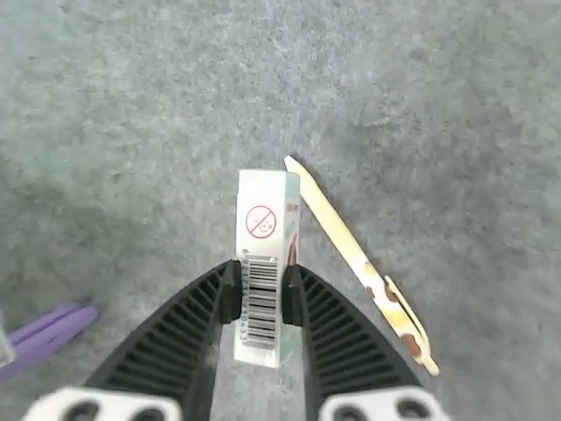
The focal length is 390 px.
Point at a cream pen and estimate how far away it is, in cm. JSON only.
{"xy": [358, 264], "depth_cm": 21.6}
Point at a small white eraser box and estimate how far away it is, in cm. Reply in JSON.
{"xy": [263, 254], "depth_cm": 13.2}
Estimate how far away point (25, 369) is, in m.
0.211
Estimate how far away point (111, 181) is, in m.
0.224
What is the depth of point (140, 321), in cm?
22.2
